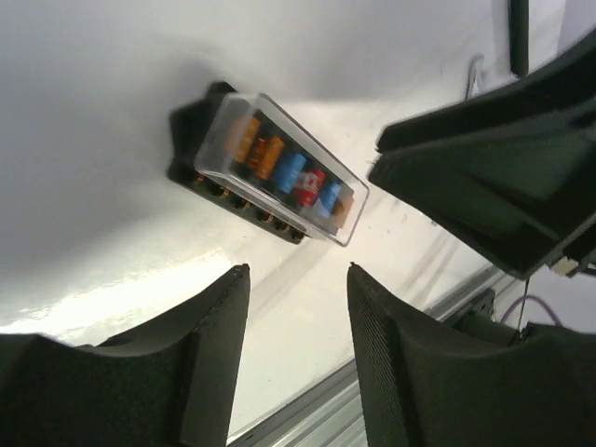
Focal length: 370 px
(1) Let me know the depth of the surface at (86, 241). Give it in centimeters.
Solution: About 15.1 centimeters
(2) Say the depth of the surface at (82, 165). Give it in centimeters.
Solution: About 14.4 centimeters
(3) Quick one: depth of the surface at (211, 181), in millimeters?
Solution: About 177 millimeters
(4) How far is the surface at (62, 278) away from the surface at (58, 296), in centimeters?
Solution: About 0.8 centimeters
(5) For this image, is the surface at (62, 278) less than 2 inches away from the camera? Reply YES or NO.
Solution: NO
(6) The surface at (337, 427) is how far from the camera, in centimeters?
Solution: About 32.6 centimeters
